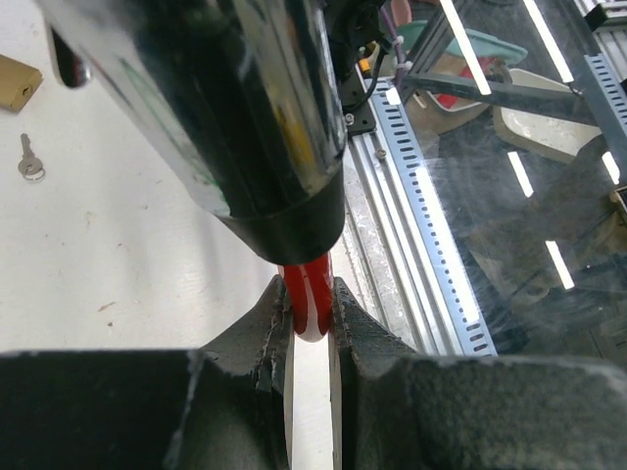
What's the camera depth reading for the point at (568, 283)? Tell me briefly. Estimated at 453 millimeters.
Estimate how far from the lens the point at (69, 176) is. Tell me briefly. Approximately 364 millimeters.
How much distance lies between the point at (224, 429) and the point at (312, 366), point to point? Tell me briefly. Estimated: 325 millimeters.
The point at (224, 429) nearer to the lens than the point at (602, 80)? yes
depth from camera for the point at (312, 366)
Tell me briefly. Its depth is about 361 millimeters.
